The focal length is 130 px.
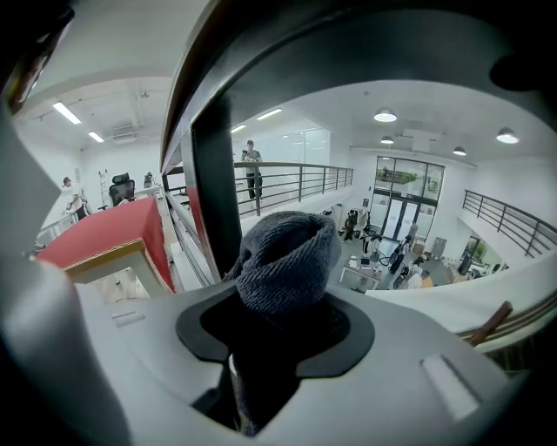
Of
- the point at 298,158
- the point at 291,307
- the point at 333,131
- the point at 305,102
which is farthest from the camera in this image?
the point at 298,158

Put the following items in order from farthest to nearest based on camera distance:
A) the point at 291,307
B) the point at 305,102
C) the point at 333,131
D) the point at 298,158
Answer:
the point at 298,158 > the point at 333,131 > the point at 305,102 > the point at 291,307

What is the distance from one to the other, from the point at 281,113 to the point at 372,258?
6606mm

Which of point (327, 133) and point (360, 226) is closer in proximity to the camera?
point (327, 133)

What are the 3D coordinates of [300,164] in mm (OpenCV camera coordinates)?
(463, -1160, 2626)

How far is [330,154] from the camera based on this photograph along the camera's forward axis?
387.1 centimetres

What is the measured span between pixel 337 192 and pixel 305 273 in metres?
4.803

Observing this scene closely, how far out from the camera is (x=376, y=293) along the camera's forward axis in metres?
1.339

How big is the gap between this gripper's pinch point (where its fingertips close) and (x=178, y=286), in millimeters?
1288

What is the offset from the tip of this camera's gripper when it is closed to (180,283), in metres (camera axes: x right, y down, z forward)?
(-0.855, 0.513, 0.817)

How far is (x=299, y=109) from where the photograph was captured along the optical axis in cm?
209.7

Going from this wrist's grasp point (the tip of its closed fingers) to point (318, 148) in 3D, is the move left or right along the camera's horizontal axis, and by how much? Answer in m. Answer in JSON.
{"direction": "right", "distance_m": 1.361}

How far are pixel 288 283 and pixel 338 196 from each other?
183.13 inches

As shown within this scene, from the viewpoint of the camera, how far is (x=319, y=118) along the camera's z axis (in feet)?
8.383

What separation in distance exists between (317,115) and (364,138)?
12.907 ft

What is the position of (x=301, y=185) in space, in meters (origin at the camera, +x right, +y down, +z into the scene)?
(0.496, -0.741, 2.776)

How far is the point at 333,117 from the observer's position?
9.935 feet

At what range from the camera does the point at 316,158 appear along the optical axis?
4171mm

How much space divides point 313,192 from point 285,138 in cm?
277.1

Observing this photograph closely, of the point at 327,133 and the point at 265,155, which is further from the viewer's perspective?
the point at 265,155

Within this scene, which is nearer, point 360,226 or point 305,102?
point 305,102

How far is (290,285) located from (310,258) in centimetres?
2.7

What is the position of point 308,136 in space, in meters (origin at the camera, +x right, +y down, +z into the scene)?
(1.047, -2.916, 4.109)

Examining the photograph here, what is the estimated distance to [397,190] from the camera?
4.805m

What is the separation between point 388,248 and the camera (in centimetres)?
499.3

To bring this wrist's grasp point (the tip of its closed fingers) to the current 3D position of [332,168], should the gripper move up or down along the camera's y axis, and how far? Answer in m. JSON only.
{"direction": "up", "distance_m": 1.641}

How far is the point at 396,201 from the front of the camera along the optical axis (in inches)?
195.52
